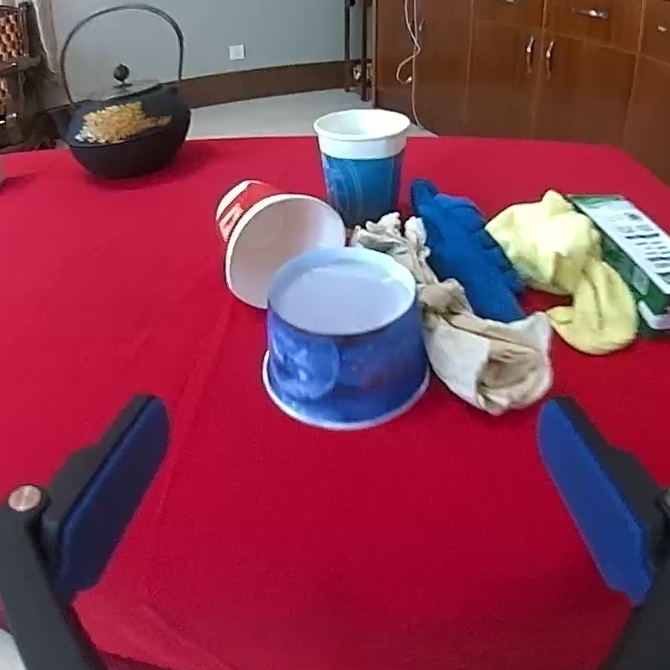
**Set the gripper width for the upturned blue paper cup @ (x=344, y=352): how wide is it?**
7.1 cm

**Which is nearer to us in this shot, the blue cloth @ (x=468, y=252) or the upturned blue paper cup @ (x=344, y=352)?**
the upturned blue paper cup

**Which of the black iron kettle and the green carton is the camera farther from?**
the black iron kettle

**I'd like to know which is nearer the camera: the taller blue cup @ (x=363, y=167) or the yellow cloth @ (x=572, y=267).**
the yellow cloth

**what depth is the red-and-white paper cup @ (x=271, y=236) at**
26.8 cm

